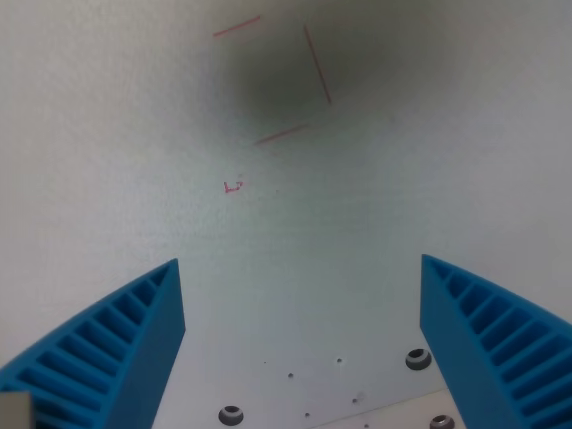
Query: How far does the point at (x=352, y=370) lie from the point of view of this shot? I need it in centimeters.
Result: about 48.1 centimeters
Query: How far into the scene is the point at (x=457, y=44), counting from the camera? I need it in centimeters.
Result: about 37.7 centimeters
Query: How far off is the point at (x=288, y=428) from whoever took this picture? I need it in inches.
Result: about 20.0 inches
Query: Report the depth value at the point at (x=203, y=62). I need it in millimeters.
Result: about 376 millimeters
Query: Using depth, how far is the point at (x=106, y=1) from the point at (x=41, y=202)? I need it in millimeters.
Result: about 140 millimeters
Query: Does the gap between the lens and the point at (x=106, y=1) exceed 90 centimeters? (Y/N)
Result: N
